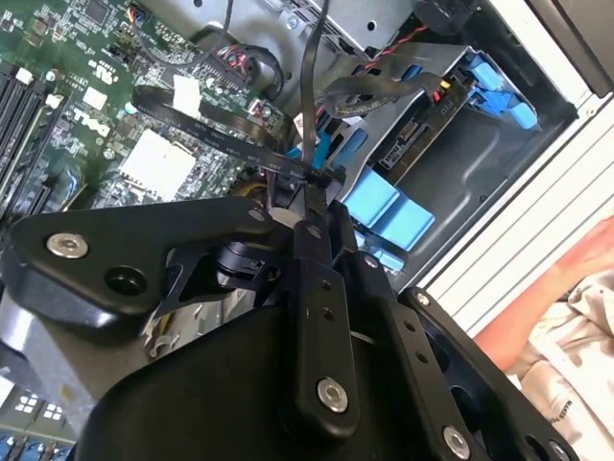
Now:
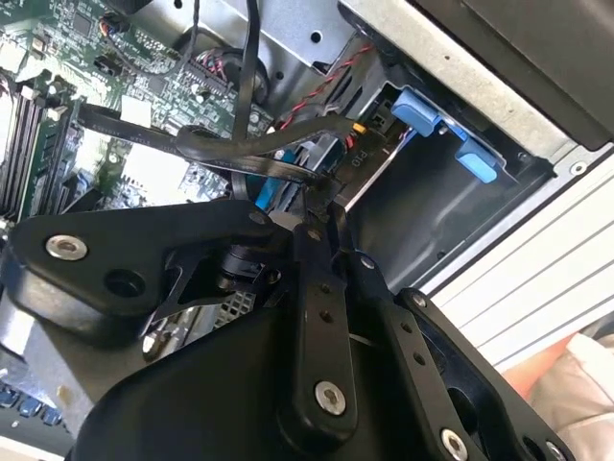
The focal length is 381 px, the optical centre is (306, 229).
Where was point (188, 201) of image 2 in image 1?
[187, 198]
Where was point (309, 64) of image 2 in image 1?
[362, 49]
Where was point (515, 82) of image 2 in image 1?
[563, 43]
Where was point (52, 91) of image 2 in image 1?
[50, 77]
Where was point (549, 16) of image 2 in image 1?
out of view
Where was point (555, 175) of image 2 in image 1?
[578, 117]
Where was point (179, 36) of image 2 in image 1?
[196, 32]
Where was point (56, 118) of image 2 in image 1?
[54, 106]
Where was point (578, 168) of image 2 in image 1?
[592, 111]
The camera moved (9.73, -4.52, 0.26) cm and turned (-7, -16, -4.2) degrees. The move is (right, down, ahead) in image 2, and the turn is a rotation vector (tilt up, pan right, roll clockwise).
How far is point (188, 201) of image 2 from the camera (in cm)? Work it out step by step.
In image 1: (187, 198)
Lens distortion: small
Without the rotation = (187, 198) rotated by (7, 16, 4.2) degrees = (300, 148)
Shift in x = 300 - 188 = 112 px
Pixels from centre = 300 - 306 = -6 px
Depth = (focal length × move right - pixels from centre × move ahead) / shift = (381 × 9.73 - (-6) × 0.26) / 112 = (3707.13 - (-1.56)) / 112 = 3708.69 / 112 = 33.1 cm
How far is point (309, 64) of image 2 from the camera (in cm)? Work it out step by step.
In image 1: (362, 49)
Lens distortion: small
Without the rotation = (362, 49) rotated by (7, 16, 4.2) degrees = (505, -23)
Shift in x = 505 - 309 = 196 px
Pixels from centre = 505 - 306 = 199 px
Depth = (focal length × move right - pixels from centre × move ahead) / shift = (381 × 9.73 - 199 × 0.26) / 196 = (3707.13 - 51.74) / 196 = 3655.39 / 196 = 18.6 cm
